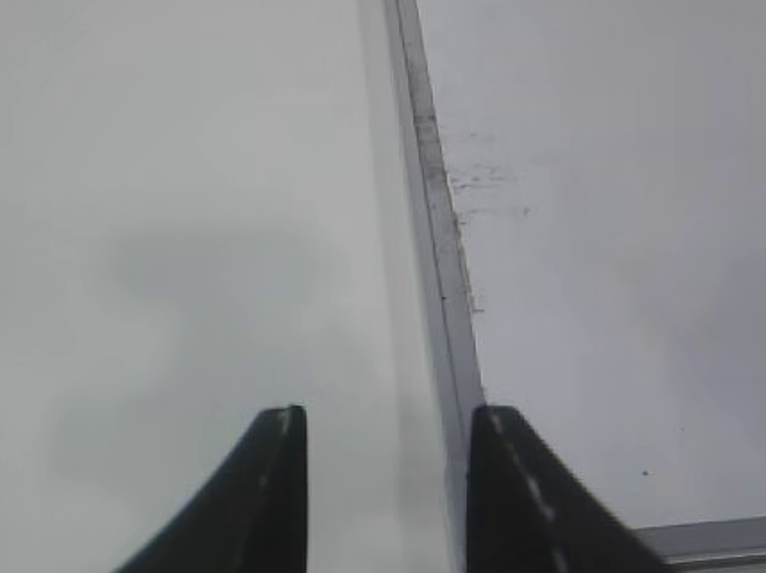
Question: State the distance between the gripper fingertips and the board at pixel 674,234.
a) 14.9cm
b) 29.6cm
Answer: b) 29.6cm

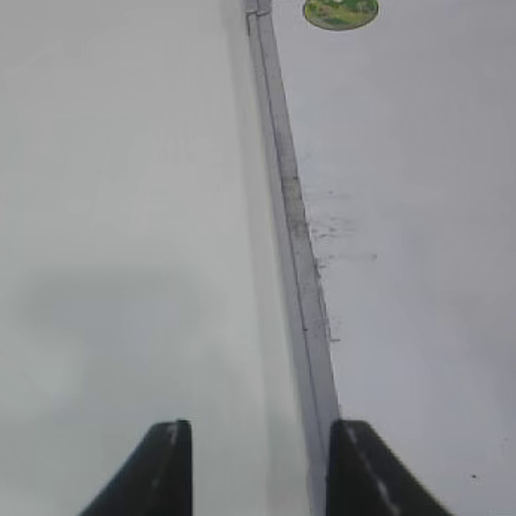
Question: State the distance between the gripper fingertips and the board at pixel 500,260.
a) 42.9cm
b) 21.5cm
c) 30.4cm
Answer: c) 30.4cm

